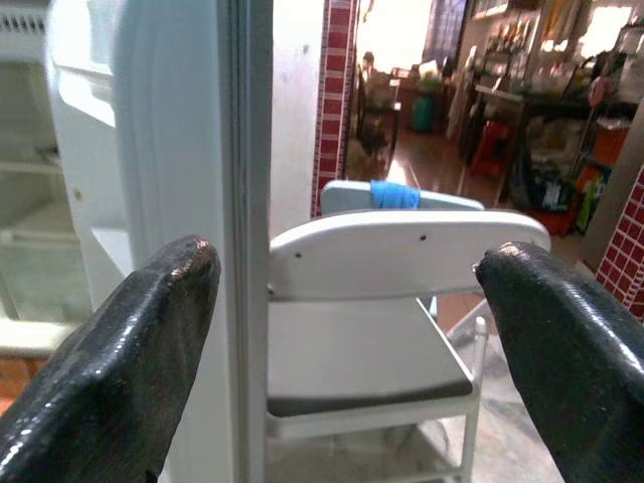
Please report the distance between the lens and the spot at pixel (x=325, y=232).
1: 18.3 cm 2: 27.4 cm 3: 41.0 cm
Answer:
3
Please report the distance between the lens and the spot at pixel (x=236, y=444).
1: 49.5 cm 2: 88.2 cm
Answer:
1
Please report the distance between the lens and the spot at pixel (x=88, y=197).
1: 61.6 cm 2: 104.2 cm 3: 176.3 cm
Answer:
1
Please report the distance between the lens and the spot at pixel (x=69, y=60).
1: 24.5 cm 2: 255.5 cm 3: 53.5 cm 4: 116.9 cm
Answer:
3
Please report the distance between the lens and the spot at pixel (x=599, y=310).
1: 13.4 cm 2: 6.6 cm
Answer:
2
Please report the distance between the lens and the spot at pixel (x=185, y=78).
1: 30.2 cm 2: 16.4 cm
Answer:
1
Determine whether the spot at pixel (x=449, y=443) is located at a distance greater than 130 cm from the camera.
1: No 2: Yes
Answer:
1
